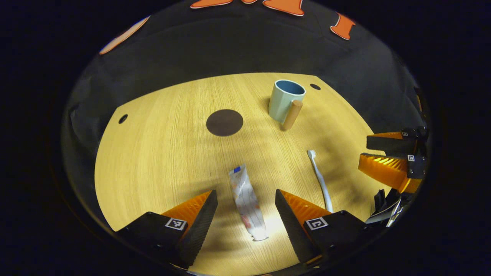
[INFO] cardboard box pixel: no cardboard box in view
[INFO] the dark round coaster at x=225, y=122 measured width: 89 millimetres
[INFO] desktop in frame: true
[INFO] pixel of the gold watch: no gold watch in view
